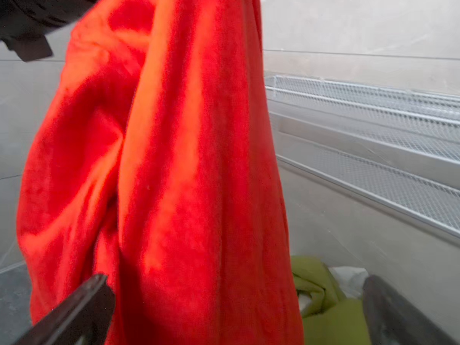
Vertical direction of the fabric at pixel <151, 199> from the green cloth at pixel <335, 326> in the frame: up
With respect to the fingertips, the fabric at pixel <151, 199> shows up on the left side of the frame.
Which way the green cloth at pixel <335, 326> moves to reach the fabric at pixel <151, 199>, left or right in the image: left.
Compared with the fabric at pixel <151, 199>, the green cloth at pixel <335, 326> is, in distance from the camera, farther.
